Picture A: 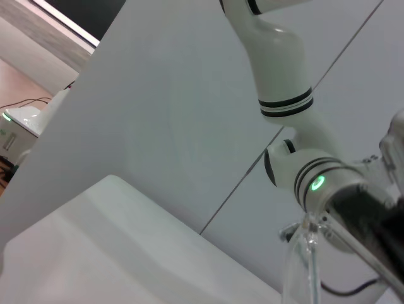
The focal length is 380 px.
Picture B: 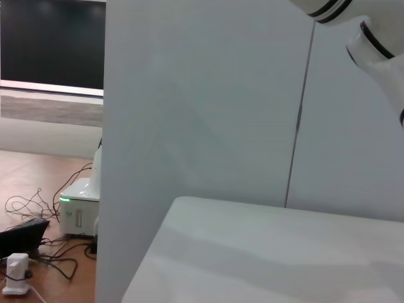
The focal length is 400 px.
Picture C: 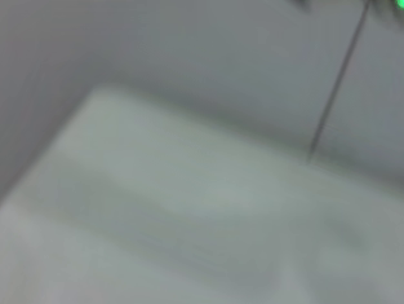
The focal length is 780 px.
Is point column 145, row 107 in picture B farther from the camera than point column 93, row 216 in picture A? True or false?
true
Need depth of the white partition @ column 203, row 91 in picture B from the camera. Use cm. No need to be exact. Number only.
74
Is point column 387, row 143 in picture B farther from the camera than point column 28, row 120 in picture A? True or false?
false
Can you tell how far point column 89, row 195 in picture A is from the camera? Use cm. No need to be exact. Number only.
60
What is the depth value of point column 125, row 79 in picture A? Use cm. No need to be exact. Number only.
73
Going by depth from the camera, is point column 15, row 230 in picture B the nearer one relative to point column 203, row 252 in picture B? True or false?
false
